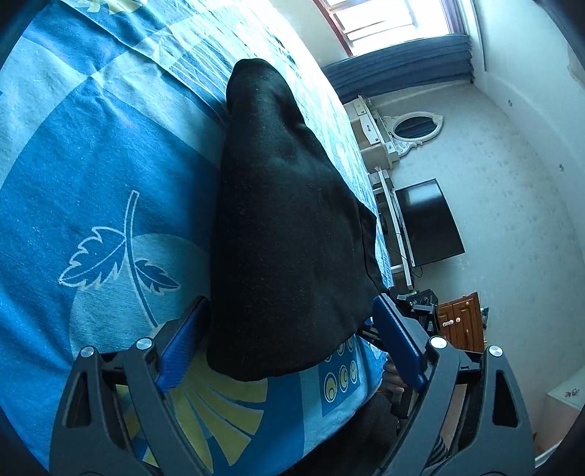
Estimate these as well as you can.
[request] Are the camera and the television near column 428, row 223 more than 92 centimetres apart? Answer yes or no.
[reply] yes
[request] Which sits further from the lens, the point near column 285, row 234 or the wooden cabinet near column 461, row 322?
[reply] the wooden cabinet
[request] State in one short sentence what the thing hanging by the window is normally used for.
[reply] It is used to block light and give privacy at a window.
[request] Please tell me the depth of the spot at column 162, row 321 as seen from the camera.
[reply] about 8.8 centimetres
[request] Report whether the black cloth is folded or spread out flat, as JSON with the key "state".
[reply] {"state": "folded"}
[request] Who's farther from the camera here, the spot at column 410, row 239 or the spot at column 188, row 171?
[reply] the spot at column 410, row 239
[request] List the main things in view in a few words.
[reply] bed, black cloth, gripper, screen, mirror, cabinet, curtain
